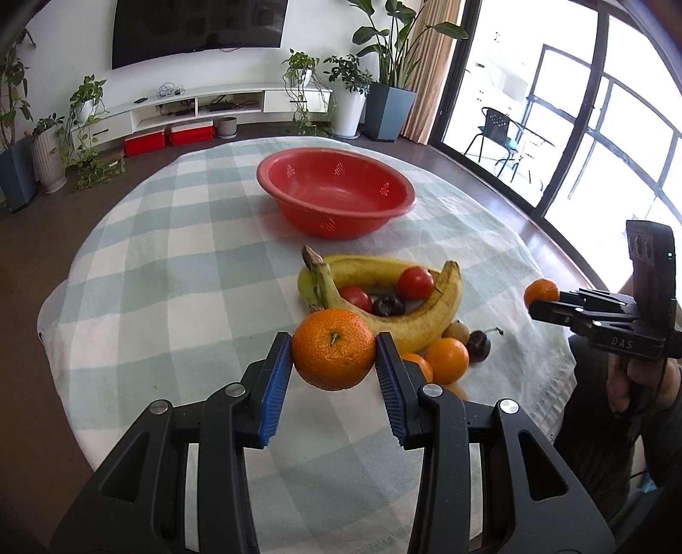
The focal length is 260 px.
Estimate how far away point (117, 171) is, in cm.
128.2
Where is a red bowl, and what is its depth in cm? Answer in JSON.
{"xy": [332, 193], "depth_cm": 41.4}
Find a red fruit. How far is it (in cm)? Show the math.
Pixel: (354, 295)
Edges: (343, 288), (372, 305)
Size in the image = sqrt((372 - 343)**2 + (305 - 288)**2) = 34 px
Physical size ~ 3.1 cm
Distance = focal length * physical size / size in the image = 260 * 3.1 / 34 = 23.7 cm
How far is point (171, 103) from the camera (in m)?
1.474
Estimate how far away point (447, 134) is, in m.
2.454
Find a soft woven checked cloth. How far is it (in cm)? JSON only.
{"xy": [181, 287], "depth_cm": 24.9}
